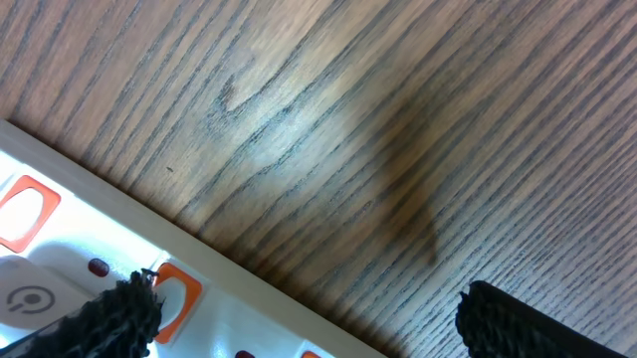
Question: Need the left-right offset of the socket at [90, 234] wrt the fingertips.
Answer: 7.2 cm to the left

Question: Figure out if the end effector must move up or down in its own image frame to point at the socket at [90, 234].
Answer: up

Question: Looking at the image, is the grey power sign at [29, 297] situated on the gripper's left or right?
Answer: left

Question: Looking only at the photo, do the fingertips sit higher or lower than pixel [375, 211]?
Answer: lower

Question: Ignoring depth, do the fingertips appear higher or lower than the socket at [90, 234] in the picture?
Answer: lower

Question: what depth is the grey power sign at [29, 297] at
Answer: about 8.1 cm

